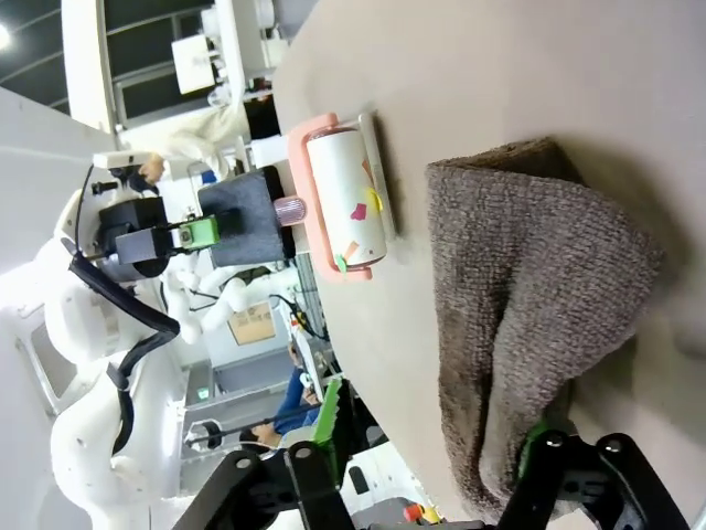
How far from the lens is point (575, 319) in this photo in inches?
3.63

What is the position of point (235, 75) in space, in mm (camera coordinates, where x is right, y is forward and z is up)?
(-433, 1395, 782)

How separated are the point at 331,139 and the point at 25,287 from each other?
119.21 inches

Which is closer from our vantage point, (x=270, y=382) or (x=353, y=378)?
(x=353, y=378)

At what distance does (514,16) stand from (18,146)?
3674 mm

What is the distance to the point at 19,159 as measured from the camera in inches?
93.96

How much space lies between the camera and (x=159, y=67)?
16.403 feet

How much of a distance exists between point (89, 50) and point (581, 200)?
6504 millimetres

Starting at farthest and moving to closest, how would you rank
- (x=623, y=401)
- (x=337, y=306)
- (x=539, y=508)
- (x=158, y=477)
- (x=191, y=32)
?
1. (x=191, y=32)
2. (x=158, y=477)
3. (x=337, y=306)
4. (x=623, y=401)
5. (x=539, y=508)

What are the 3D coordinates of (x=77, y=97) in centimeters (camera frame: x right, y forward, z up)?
(-383.1, 442.3, 254.9)

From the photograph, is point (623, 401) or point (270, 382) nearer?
point (623, 401)

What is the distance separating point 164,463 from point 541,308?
4700 mm

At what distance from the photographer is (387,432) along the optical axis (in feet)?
1.879

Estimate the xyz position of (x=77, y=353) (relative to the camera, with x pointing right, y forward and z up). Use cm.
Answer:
(-29.7, 37.0, -8.5)

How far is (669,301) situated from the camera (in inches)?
4.20

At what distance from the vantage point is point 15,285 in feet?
6.947

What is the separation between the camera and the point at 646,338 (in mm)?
119

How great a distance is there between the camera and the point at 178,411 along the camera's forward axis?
4.910m

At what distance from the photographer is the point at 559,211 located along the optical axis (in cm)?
9.3

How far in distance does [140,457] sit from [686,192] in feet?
13.942

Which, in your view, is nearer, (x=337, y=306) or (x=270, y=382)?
(x=337, y=306)

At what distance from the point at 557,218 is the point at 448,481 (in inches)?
14.39

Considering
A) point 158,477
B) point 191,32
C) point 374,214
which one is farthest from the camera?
point 191,32
